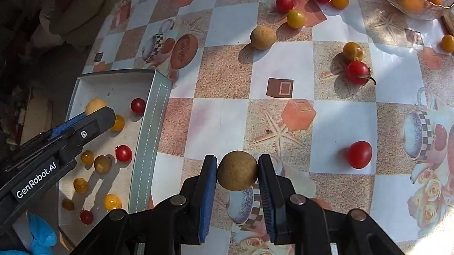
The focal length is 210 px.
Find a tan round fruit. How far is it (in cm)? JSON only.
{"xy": [238, 167], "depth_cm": 11.2}
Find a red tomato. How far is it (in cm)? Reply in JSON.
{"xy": [360, 152], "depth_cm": 13.8}
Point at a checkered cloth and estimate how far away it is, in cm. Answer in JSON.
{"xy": [308, 132], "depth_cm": 17.4}
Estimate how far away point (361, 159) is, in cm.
13.6
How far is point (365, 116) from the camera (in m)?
0.159
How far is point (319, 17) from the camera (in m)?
0.200
